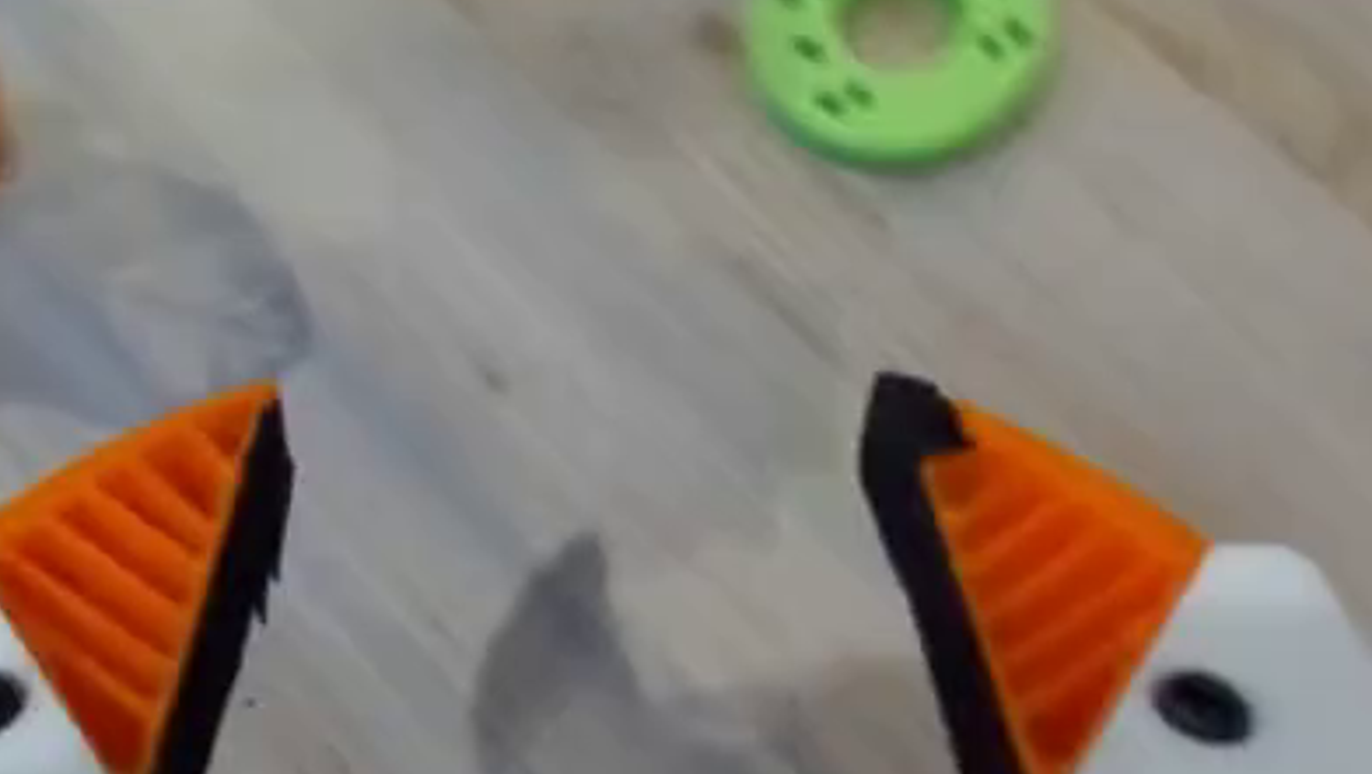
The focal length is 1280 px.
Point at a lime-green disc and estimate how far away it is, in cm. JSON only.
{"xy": [880, 117], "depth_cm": 37.4}
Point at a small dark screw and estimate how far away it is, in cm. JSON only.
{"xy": [1198, 702], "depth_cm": 12.6}
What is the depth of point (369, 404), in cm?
40.4
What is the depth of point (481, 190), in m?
0.411
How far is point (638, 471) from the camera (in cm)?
38.6
